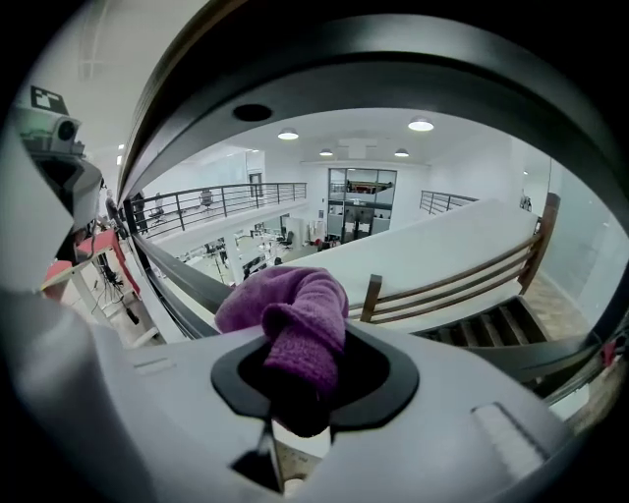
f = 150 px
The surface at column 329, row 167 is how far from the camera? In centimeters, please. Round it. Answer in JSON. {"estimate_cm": 697}
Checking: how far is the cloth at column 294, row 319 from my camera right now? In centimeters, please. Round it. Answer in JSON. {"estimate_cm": 8}
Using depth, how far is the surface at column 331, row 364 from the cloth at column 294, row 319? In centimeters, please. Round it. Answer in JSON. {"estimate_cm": 4}
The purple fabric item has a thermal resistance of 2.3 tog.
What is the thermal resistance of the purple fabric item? The purple fabric item has a thermal resistance of 2.3 tog.
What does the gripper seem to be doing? Holding a purple fabric item
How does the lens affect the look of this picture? It is a wide fisheye view, with curved lines and black corners.
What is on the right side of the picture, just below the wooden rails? A staircase
